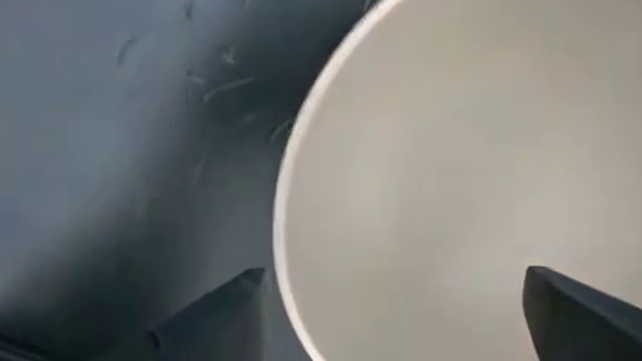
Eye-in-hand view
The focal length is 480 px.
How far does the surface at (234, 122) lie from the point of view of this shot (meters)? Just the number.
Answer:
0.189
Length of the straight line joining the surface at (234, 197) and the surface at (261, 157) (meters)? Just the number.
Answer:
0.020
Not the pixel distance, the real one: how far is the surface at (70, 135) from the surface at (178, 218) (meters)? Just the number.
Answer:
0.049
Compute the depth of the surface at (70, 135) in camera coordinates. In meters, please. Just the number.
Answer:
0.183
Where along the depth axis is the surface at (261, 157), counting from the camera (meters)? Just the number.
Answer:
0.195
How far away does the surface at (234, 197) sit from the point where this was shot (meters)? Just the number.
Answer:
0.198
